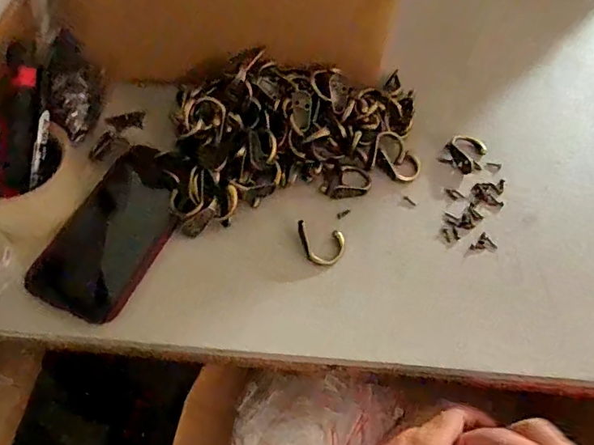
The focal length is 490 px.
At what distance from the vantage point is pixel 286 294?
1.332 feet

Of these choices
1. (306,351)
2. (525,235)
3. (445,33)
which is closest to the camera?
(306,351)

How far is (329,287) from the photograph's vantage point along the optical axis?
1.332 ft

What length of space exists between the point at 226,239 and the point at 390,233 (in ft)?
0.470

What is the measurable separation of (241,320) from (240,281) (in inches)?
1.34

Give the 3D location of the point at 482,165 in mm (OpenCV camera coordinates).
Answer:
(179, -55, 474)

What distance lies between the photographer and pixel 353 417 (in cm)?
50.1

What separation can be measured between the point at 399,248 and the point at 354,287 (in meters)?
0.055

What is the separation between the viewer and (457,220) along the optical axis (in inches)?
17.33

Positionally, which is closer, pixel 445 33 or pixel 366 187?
pixel 366 187

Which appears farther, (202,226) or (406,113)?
(406,113)

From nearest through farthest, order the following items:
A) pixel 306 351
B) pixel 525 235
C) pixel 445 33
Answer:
1. pixel 306 351
2. pixel 525 235
3. pixel 445 33

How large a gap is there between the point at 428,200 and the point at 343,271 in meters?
0.110

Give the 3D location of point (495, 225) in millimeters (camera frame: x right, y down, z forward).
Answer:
(178, 3, 439)

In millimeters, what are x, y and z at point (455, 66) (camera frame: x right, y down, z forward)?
(171, -168, 527)

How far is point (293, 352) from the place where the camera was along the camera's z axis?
0.387 meters

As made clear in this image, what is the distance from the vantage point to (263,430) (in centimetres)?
49.1

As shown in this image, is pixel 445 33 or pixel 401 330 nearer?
pixel 401 330

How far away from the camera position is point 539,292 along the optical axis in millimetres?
411

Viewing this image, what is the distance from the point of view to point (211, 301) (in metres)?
0.405

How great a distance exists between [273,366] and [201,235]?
0.126 m

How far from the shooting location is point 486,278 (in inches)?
16.27

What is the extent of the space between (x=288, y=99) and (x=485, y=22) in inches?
10.16
